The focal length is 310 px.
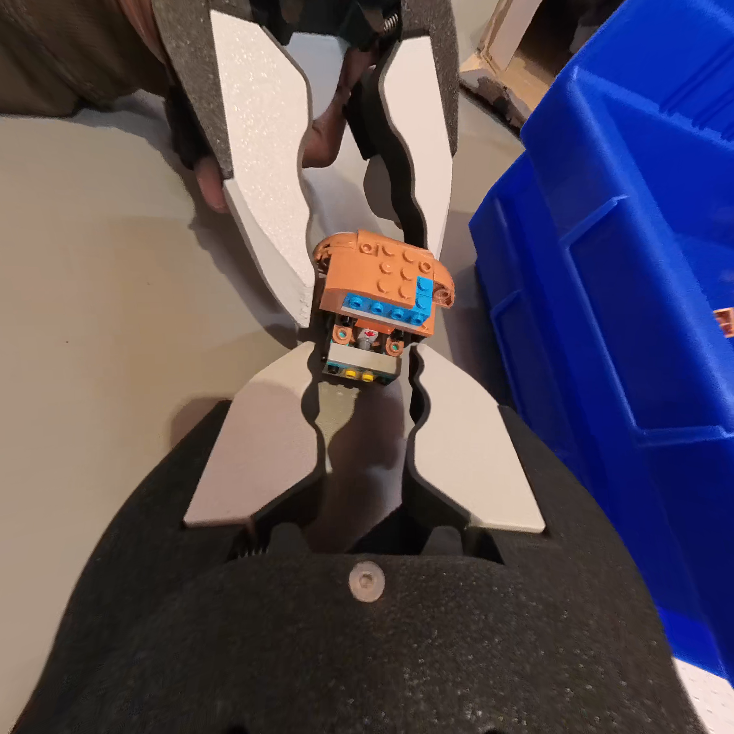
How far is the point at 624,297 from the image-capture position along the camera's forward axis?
0.331 ft

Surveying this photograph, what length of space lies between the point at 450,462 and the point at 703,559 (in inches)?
3.02

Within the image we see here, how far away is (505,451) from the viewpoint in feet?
0.258

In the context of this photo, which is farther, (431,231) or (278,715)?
(431,231)

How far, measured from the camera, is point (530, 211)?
15.1 cm

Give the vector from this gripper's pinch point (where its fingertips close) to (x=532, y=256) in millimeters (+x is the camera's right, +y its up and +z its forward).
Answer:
(81, 45, 5)

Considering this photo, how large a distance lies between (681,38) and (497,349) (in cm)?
14.1

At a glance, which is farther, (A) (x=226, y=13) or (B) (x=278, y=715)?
(A) (x=226, y=13)

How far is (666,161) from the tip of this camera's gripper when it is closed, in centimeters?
18.2

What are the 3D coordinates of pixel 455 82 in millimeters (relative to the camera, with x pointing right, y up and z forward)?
(35, 114, 123)

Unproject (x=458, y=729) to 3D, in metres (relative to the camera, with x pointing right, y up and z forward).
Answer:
(0.011, -0.044, 0.037)

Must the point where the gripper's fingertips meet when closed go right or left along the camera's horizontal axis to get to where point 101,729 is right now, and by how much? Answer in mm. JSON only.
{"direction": "left", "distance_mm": 31}

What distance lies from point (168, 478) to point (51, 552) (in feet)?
0.323

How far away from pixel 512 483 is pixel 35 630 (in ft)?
0.554

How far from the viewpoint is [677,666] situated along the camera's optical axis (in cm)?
13.0

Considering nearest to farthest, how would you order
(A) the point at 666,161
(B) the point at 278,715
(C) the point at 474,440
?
(B) the point at 278,715 < (C) the point at 474,440 < (A) the point at 666,161

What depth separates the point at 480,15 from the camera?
0.343m

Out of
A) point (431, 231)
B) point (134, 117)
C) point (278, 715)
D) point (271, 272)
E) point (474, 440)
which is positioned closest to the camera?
point (278, 715)

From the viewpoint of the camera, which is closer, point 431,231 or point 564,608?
point 564,608

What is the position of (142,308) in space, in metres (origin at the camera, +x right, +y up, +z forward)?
(-0.112, 0.029, 0.154)

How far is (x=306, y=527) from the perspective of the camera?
0.139 metres

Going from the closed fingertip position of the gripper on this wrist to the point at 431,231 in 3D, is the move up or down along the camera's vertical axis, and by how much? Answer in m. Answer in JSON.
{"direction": "up", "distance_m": 0.051}

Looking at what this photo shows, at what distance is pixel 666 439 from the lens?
89 mm

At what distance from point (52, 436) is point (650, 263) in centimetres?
22.9

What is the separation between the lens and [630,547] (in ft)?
0.371

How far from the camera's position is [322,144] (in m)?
0.152

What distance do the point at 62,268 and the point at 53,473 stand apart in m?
0.098
